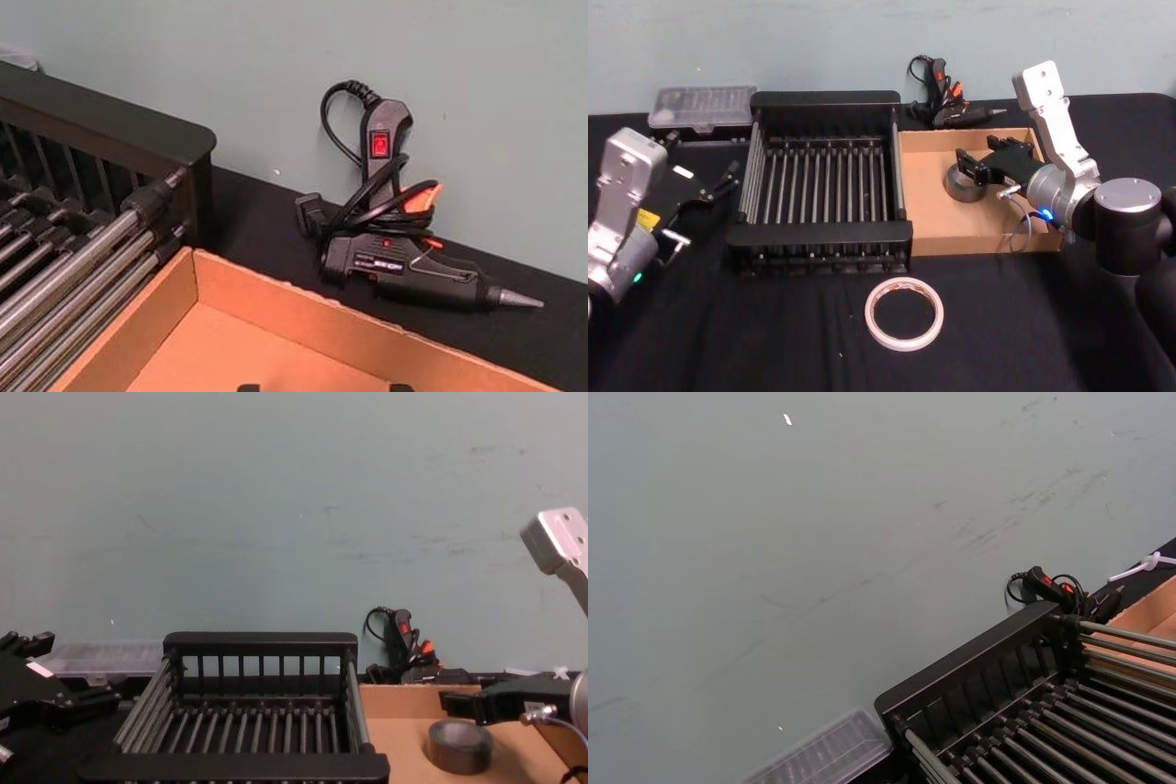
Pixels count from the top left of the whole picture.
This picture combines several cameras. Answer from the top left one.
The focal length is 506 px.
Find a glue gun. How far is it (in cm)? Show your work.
Location: (427, 277)
Endpoints: (323, 276), (437, 196)
Size in the image = sqrt((437 - 323)^2 + (276 - 196)^2) = 139 px
Physical size ≈ 7.8 cm
Depth = focal length * physical size / size in the image = 506 * 7.8 / 139 = 28.4 cm
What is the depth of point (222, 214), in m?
0.344
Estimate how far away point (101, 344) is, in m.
0.212
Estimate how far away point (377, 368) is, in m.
0.250
